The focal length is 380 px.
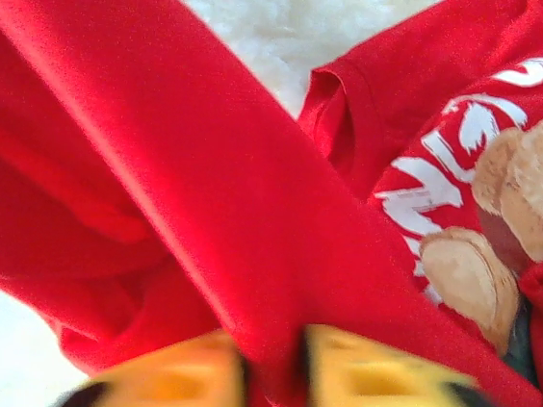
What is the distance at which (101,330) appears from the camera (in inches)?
3.95

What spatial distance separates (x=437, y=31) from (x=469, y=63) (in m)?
0.037

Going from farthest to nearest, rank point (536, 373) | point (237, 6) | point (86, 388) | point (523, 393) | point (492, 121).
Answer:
point (237, 6) > point (492, 121) > point (536, 373) > point (523, 393) > point (86, 388)

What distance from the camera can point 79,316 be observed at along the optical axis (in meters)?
0.096

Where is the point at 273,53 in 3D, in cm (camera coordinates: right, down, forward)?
(0.2, -13.1, 32.7)

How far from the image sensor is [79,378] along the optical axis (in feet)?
0.757

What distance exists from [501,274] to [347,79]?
0.531 ft

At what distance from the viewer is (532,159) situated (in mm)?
223

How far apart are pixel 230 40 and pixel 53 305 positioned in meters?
0.307

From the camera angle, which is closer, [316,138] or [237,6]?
[316,138]

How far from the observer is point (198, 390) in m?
0.070

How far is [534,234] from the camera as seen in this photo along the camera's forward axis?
21.8 centimetres

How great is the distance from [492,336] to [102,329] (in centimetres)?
16.4

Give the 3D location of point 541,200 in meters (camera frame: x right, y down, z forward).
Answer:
(0.161, -0.002, 0.222)

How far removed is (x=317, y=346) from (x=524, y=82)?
0.236 m

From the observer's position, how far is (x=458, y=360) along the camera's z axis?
123 millimetres

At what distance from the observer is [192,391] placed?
71 mm

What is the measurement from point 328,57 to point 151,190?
0.930ft

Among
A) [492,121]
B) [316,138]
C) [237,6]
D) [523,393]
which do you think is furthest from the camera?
[237,6]

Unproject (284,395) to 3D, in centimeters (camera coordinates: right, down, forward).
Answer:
(0.3, 4.3, 8.5)

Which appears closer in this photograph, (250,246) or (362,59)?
(250,246)

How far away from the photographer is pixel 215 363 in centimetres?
7.1
